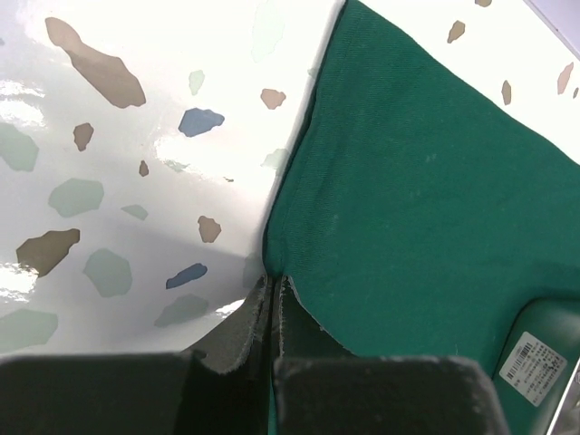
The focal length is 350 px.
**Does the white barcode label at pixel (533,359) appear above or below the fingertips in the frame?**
below

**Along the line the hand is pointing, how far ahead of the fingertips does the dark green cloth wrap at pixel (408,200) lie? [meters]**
0.043 m

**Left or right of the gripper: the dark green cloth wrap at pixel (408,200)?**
right

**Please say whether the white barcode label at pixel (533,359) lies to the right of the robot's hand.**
yes

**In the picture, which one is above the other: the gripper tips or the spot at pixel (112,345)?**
the gripper tips

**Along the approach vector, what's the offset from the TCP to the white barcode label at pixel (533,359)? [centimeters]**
0.8 cm

